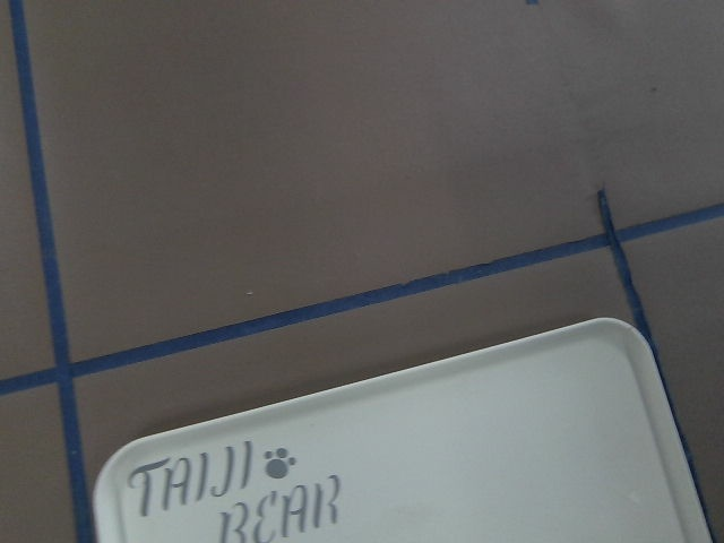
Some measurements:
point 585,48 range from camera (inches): 17.5
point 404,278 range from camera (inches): 14.9
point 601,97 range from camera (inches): 17.2
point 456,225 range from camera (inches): 15.5
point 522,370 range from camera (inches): 14.7
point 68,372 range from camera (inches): 13.1
